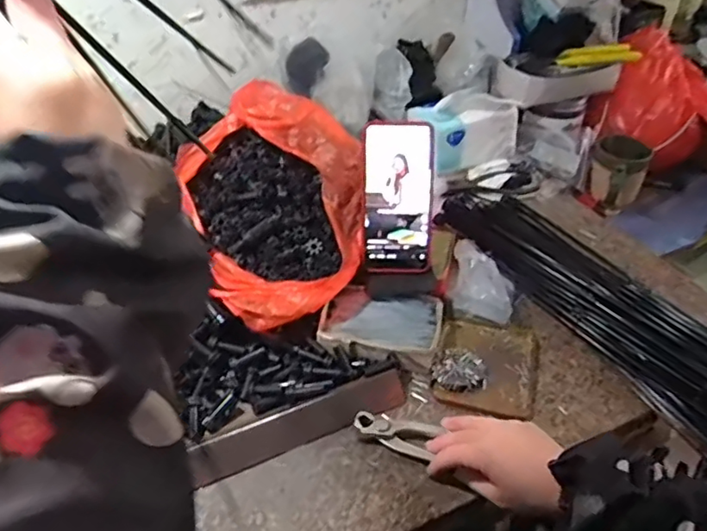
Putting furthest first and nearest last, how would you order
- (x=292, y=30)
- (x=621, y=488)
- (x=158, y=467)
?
(x=292, y=30)
(x=621, y=488)
(x=158, y=467)

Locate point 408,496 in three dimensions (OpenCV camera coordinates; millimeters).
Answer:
(49, 207, 529)

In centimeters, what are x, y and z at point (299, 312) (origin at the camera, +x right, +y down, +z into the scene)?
(-5.6, 4.8, 60.7)

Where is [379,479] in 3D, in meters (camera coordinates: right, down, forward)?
(0.024, 0.196, 0.539)

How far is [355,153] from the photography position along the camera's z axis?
686mm

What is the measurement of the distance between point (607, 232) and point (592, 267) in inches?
5.17

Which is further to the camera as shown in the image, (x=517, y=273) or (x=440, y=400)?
(x=517, y=273)

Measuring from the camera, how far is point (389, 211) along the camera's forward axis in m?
0.656

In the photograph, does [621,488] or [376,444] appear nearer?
[621,488]

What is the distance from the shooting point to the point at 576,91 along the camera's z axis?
3.044ft

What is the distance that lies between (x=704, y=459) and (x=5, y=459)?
586 millimetres

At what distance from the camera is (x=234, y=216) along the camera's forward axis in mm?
676

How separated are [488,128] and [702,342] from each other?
42.6 cm

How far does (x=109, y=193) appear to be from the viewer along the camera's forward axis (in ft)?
0.775

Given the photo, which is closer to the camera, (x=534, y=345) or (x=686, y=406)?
(x=686, y=406)

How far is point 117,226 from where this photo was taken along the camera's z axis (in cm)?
23.6

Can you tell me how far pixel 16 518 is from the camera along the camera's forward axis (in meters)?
0.185

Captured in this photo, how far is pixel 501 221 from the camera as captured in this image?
2.567 feet

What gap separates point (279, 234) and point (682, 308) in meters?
0.481

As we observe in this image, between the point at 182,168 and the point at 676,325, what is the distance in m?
0.582

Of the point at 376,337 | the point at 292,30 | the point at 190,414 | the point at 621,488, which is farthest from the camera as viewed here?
the point at 292,30

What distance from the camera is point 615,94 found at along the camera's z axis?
938 mm

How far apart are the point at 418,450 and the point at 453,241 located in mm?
271
